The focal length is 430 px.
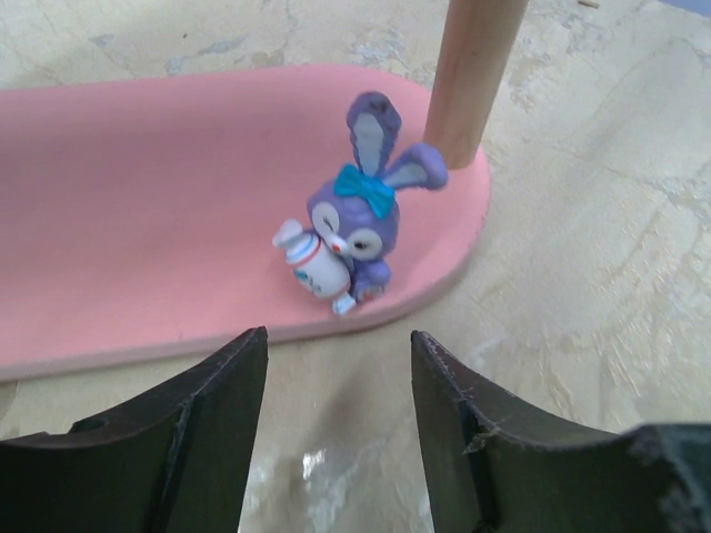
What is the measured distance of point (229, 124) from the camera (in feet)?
0.807

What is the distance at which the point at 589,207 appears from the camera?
259mm

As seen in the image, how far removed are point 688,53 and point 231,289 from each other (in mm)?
393

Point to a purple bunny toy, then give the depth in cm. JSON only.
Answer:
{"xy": [350, 229], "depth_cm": 15.4}

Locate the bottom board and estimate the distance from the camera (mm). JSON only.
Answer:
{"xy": [132, 201], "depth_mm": 218}

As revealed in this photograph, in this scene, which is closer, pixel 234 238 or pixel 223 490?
pixel 223 490

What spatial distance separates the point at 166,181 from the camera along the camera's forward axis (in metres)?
0.225

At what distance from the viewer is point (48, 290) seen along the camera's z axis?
19.2 cm

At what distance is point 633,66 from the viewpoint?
0.331m

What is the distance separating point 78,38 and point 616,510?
1.413ft

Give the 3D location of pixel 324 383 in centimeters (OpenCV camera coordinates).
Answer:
(-1.8, 5.3, 20.2)

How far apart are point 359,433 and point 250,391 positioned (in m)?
0.081

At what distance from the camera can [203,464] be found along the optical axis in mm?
88

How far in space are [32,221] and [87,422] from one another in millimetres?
183

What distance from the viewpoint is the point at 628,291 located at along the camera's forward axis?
23.1 cm

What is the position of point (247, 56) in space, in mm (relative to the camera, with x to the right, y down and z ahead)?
(-87, -162, 325)

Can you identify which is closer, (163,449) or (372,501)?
(163,449)

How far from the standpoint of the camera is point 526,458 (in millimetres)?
50

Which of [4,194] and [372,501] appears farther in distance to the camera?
[4,194]
